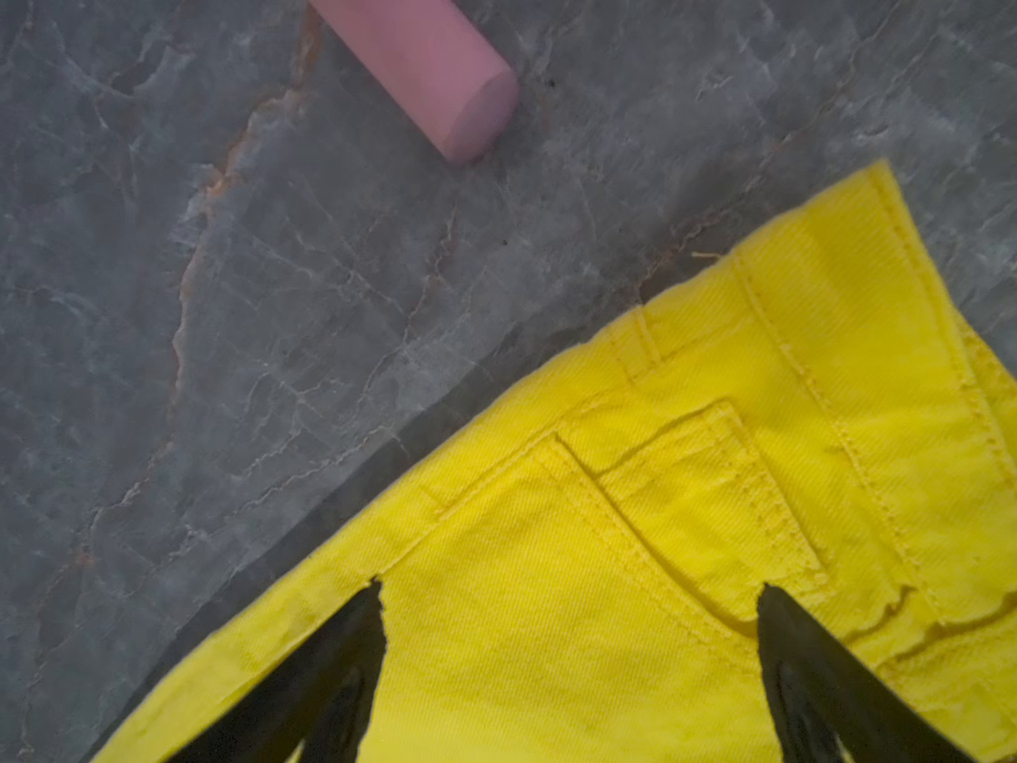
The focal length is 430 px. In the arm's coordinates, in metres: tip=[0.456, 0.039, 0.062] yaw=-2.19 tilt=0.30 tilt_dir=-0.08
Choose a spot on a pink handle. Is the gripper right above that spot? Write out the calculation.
Pink handle: pixel (416, 41)
Where the gripper would land: (582, 515)
Offset right in the image ≈ -0.036 m
Offset up in the image ≈ 0.116 m
Image right, in the arm's axes = (cos(yaw), sin(yaw)) = (cos(-2.19), sin(-2.19)) = (-0.580, -0.814)
Image up, in the arm's axes = (-sin(yaw), cos(yaw)) = (0.814, -0.580)
Move = offset right × image right + offset up × image up = -0.036 × (-0.580, -0.814) + 0.116 × (0.814, -0.580) = (0.115, -0.038) m
Target = tip + move = (0.456, 0.039) + (0.115, -0.038) = (0.571, 0.001) m
Length of the move = √(0.115² + (-0.038)²) = 0.121 m
Lined up (within 0.02 m)? 0.121 ≥ 0.02, so no
